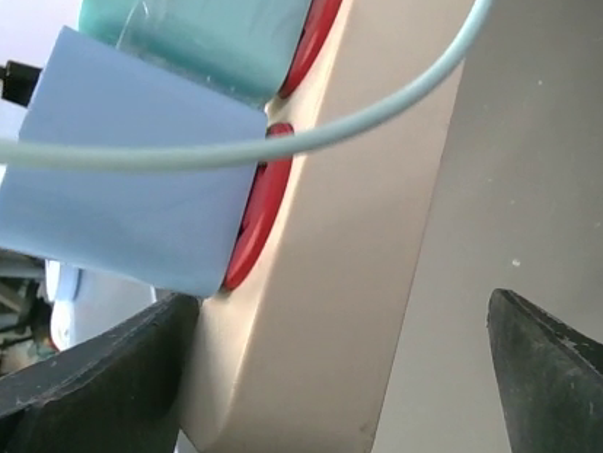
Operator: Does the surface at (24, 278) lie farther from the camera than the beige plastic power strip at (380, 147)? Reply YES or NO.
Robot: YES
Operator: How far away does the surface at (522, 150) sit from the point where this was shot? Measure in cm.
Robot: 20.5 cm
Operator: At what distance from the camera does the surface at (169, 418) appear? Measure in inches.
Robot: 5.2 in
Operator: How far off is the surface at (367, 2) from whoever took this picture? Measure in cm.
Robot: 11.2 cm
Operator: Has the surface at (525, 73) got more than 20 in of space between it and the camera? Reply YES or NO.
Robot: NO
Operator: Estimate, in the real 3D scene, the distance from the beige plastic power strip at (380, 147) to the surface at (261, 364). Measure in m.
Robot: 0.046 m
